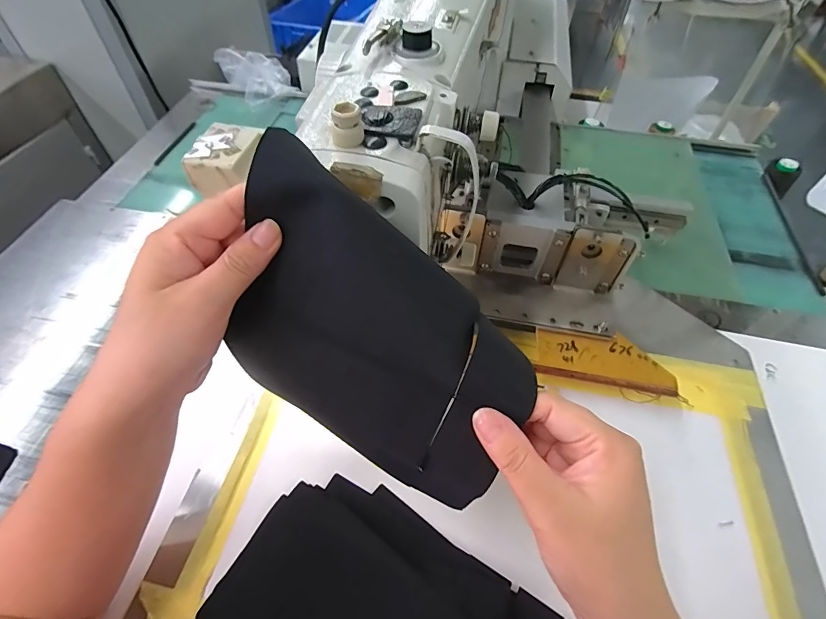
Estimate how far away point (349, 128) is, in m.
0.239
